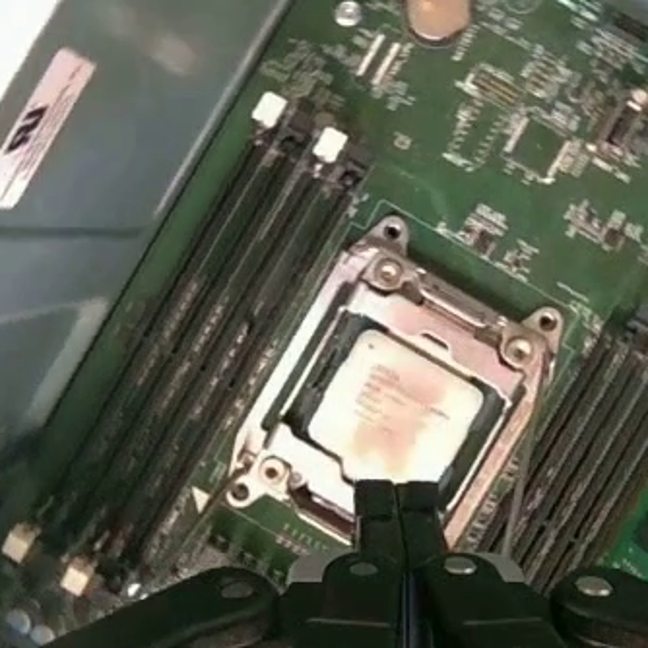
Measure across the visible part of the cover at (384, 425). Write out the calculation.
Physical size ~ 8.4 cm
Opposite edges: (324, 532), (461, 291)
Size in pixels = sqrt((461 - 324)**2 + (532 - 291)**2) = 277 px
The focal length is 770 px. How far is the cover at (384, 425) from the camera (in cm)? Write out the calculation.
Depth = focal length * physical size / size in pixels = 770 * 8.4 / 277 = 23.4 cm
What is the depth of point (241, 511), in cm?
23.9
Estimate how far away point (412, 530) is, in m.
0.13
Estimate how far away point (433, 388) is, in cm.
23.1
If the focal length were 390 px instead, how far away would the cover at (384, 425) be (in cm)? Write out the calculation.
Depth = focal length * physical size / size in pixels = 390 * 8.4 / 277 = 11.8 cm
